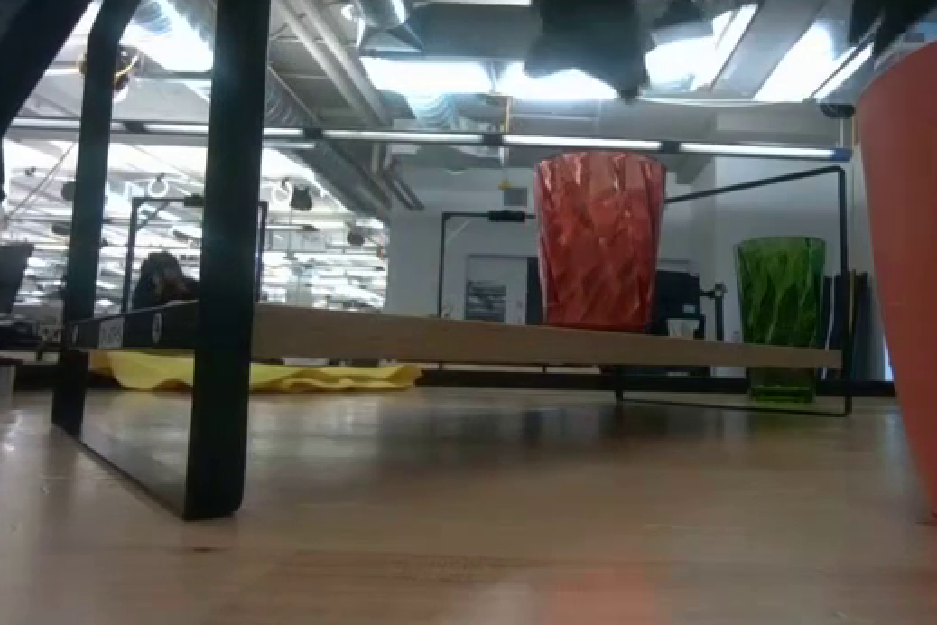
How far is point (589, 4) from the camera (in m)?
0.398
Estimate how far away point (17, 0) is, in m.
0.378
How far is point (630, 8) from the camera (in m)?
0.411
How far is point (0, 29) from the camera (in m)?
0.375
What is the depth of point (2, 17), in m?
0.376
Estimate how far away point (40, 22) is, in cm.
39.2
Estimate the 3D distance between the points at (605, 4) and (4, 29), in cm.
38.9
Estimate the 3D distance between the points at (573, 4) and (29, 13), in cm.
35.5
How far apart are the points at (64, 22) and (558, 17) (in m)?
0.345
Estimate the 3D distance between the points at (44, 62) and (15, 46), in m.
0.024
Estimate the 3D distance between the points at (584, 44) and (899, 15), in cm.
32.3
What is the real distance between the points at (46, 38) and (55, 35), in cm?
0.7
